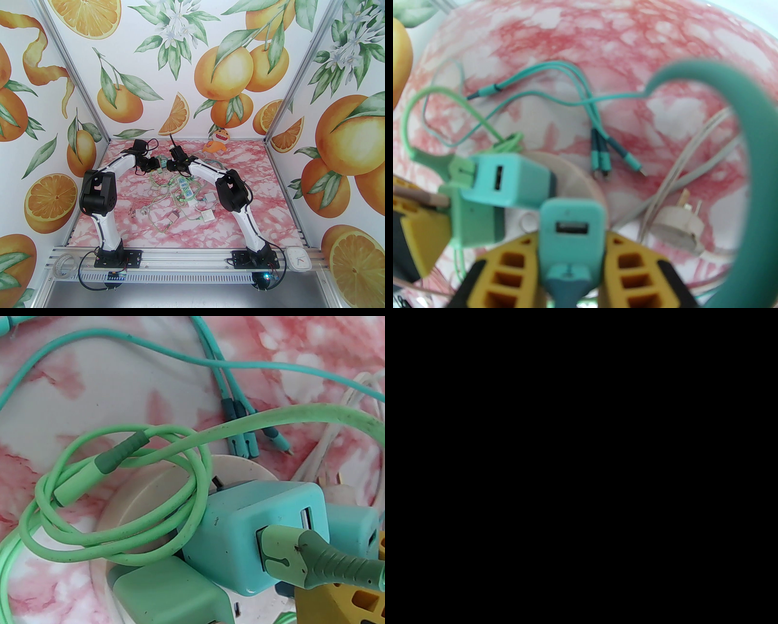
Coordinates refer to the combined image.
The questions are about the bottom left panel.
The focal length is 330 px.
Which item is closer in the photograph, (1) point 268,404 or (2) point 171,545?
(2) point 171,545

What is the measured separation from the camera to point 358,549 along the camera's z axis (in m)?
0.11

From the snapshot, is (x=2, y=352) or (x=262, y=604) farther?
(x=262, y=604)

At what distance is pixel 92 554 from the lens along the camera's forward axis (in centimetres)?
8.9

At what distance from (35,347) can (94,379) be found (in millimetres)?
31

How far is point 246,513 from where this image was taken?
86 millimetres

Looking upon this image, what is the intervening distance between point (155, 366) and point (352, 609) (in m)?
0.13

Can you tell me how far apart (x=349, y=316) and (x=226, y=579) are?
25.3 centimetres

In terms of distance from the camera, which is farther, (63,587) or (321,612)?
(63,587)

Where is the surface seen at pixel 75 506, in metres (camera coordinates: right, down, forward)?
(-0.050, 0.015, 0.132)

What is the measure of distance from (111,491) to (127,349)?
0.213 ft

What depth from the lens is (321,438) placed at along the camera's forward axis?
0.20 metres

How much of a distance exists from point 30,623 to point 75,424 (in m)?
0.09

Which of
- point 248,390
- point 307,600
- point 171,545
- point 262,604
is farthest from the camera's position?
point 248,390

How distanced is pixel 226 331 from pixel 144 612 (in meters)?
0.15

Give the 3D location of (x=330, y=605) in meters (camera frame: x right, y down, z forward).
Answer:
(0.050, 0.047, 0.100)

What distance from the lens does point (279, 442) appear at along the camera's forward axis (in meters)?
0.18

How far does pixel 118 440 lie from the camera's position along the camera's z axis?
141 mm

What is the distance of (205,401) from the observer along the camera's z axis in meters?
0.16

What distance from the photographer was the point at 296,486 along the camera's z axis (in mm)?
97

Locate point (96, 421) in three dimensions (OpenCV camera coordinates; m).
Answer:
(-0.041, -0.021, 0.135)

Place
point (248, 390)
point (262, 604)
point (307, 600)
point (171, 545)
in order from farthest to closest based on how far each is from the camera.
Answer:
point (248, 390)
point (262, 604)
point (307, 600)
point (171, 545)

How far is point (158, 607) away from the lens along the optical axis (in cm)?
7.8
